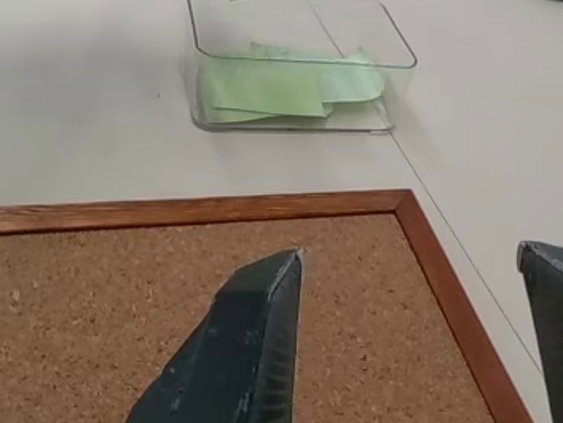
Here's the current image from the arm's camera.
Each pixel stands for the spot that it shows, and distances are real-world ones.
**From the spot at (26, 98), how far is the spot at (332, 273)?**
~8.6 in

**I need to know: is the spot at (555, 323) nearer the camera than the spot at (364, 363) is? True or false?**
true

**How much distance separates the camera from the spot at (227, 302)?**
~3.1 in

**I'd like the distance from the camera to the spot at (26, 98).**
~15.6 in

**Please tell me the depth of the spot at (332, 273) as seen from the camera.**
~12.5 in

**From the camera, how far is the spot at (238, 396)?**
~2.6 in

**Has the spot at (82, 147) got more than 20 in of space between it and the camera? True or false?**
false

